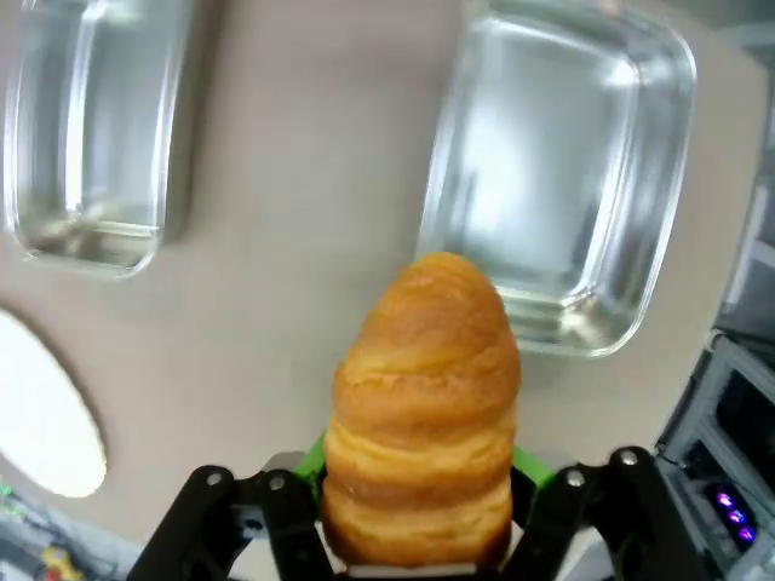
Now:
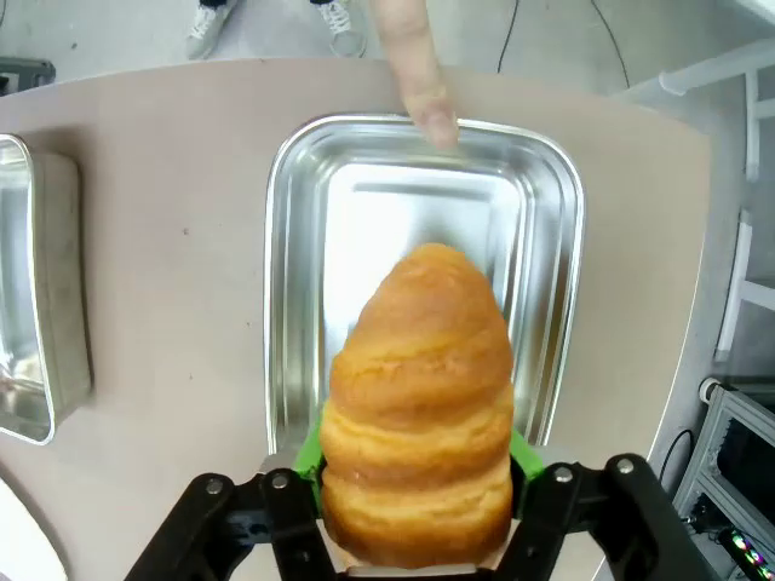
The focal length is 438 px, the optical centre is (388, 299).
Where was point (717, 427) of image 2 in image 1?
[719, 378]
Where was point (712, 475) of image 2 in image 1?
[710, 423]
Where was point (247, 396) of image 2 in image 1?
[371, 228]
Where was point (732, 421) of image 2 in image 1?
[733, 373]
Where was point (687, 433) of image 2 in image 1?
[689, 379]
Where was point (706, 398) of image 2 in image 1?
[711, 348]
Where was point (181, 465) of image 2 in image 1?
[279, 308]
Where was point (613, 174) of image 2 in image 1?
[702, 77]
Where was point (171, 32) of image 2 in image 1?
out of view
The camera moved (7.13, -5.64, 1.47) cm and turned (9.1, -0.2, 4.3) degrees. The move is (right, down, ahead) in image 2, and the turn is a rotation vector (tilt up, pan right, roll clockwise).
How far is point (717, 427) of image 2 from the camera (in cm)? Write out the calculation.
Match in image 1: (719, 378)
Lens distortion: too large to triangulate
Depth ≈ 105.4 cm
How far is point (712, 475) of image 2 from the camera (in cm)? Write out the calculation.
Match in image 1: (710, 423)
Lens distortion: too large to triangulate
Depth ≈ 104.3 cm
